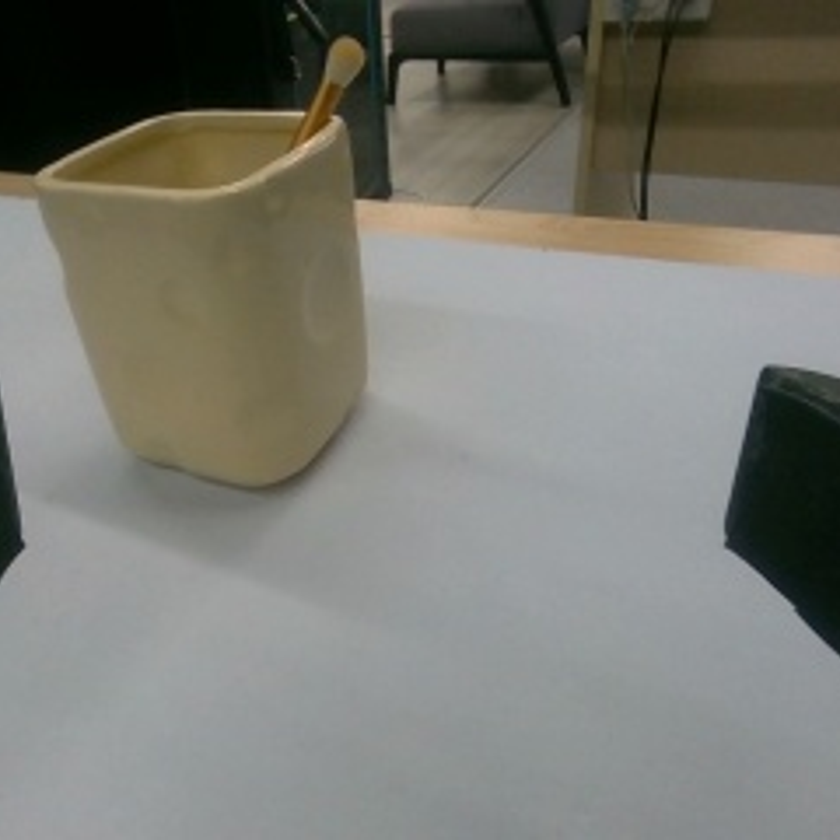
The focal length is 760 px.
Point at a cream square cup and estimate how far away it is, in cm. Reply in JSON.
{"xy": [197, 218], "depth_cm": 20.9}
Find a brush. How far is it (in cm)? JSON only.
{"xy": [348, 54], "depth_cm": 24.2}
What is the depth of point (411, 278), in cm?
40.2
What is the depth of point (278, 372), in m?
0.244
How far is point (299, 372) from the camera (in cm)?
25.1
